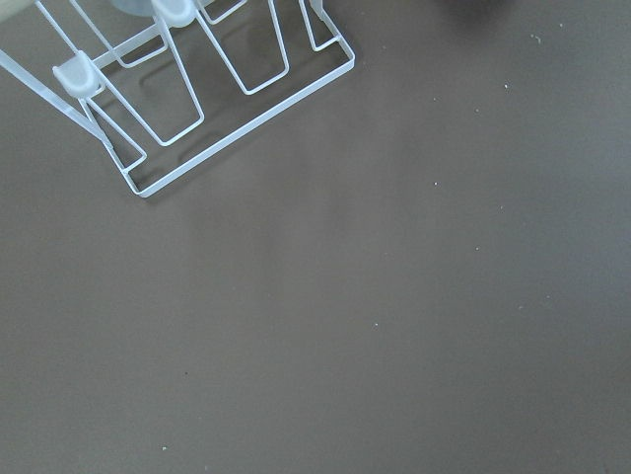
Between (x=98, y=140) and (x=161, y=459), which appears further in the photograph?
(x=98, y=140)

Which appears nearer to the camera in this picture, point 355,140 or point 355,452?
point 355,452

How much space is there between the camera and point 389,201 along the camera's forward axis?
15.73 inches

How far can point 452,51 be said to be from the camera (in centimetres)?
41.7

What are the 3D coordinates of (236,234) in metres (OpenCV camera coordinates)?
(-0.069, -0.005, 0.399)

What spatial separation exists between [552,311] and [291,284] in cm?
22.0

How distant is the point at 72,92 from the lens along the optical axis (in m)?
0.25

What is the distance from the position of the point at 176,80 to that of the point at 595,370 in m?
0.44

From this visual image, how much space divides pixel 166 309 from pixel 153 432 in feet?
0.33

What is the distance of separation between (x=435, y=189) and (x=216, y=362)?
0.24 metres

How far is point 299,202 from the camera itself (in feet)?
1.32

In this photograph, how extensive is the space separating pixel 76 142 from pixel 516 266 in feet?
1.32

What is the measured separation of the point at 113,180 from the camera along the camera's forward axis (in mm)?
409

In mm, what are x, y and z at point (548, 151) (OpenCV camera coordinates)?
(204, -77, 402)

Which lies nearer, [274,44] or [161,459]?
[161,459]

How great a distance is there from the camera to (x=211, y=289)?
39.3 centimetres

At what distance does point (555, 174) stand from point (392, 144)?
0.470 feet

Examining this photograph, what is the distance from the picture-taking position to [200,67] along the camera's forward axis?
1.378 feet

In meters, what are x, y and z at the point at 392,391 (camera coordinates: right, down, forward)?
(0.063, 0.125, 0.378)

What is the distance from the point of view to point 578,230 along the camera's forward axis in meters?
0.39

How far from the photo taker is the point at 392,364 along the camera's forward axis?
0.38 m
